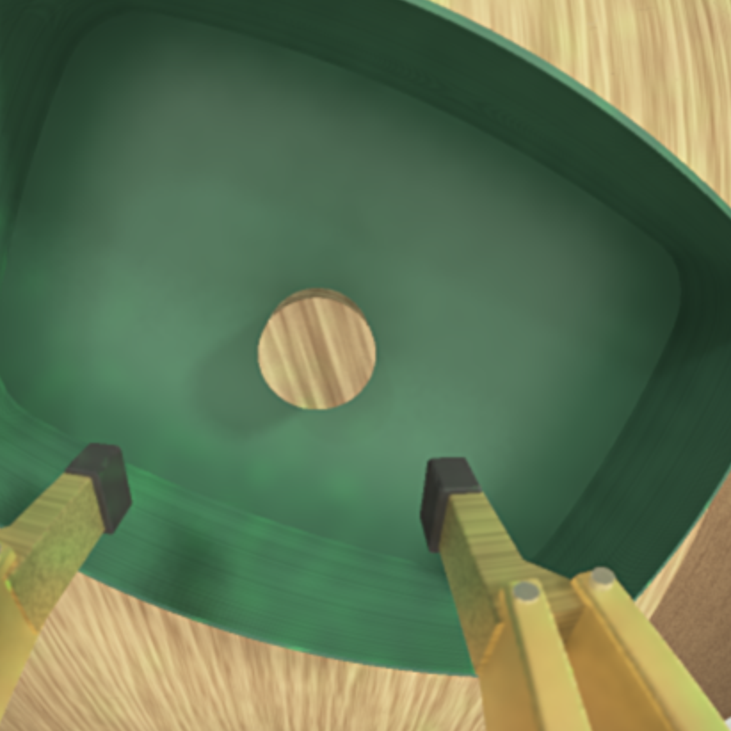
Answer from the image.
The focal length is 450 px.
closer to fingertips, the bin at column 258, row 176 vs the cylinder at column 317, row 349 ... The cylinder
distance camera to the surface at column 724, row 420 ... 12.5 centimetres
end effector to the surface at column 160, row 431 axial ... 7.6 centimetres
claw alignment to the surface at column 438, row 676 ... Right by 9.5 centimetres / down by 23.4 centimetres
